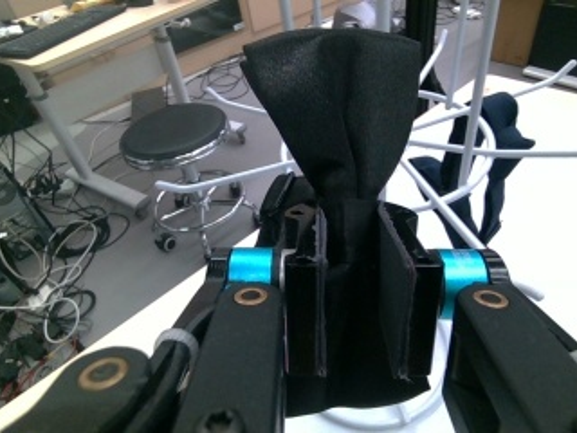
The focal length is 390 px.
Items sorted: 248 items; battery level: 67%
The point at (26, 69) closer than 200 centimetres to the lens?
=> Yep
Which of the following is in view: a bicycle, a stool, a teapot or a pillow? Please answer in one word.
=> Stool
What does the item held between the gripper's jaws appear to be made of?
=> Fabric
Tell me how far into the scene the point at (572, 109) sits, measured from the camera.
=> Approx. 54.6 centimetres
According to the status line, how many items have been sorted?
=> 248 items
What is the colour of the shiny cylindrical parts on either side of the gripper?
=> Bright blue
What distance separates the point at (408, 354) from the camera?
=> Approx. 7.6 centimetres
For this image, determine the depth of the keyboard at (54, 31).
=> Approx. 122.2 centimetres
